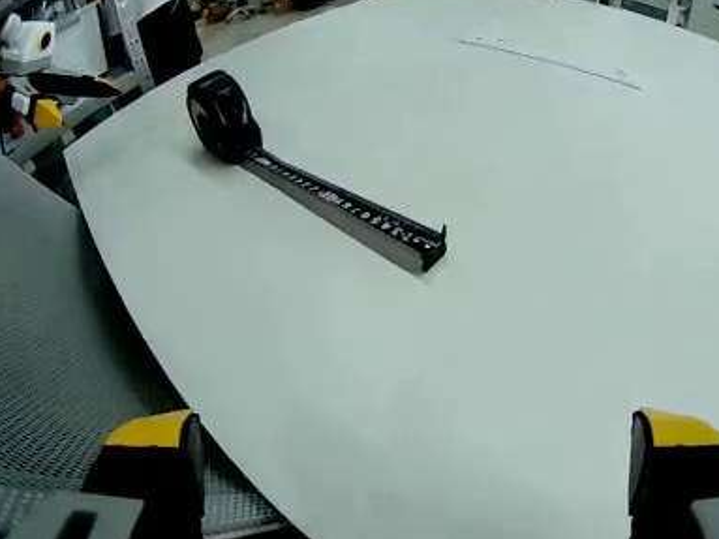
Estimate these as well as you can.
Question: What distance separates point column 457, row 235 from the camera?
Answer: 27.1 centimeters

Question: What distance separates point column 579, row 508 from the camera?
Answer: 14.3 centimeters

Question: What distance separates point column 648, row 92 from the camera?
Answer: 38.1 centimeters

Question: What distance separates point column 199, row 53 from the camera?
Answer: 117.2 centimeters

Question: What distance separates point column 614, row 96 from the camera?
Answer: 38.1 centimeters

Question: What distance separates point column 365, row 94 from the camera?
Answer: 44.2 centimeters

